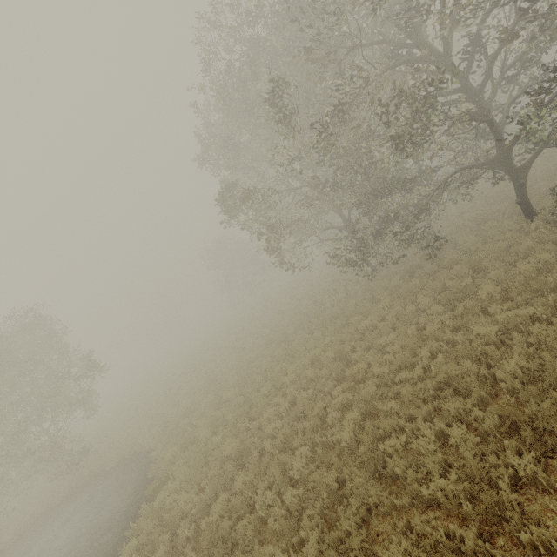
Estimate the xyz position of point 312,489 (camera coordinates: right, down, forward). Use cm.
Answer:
(72, 456, 601)

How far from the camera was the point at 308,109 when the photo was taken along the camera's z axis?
1516 centimetres

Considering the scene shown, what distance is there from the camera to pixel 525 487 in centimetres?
428

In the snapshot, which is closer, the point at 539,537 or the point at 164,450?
the point at 539,537

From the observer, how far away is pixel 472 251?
12.6m

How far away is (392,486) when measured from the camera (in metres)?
5.60

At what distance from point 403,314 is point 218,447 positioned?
9.00 meters

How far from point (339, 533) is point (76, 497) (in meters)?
17.6

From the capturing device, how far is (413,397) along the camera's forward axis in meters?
6.84

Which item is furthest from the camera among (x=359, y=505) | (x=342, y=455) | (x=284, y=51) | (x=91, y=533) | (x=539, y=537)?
(x=284, y=51)

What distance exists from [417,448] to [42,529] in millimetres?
19281

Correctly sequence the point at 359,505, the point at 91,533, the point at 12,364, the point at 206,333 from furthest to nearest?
the point at 206,333 > the point at 12,364 > the point at 91,533 > the point at 359,505

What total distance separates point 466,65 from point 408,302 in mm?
9464

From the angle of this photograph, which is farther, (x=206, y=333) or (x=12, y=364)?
(x=206, y=333)

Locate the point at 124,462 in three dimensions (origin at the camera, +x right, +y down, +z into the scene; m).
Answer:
(-8.70, 10.43, 15.77)

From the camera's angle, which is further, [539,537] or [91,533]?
[91,533]

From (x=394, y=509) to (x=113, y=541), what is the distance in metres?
10.1

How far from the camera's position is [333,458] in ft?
20.6

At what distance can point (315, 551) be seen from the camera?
5008 mm

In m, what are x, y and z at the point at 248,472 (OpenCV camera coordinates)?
(-0.87, 5.59, 8.04)
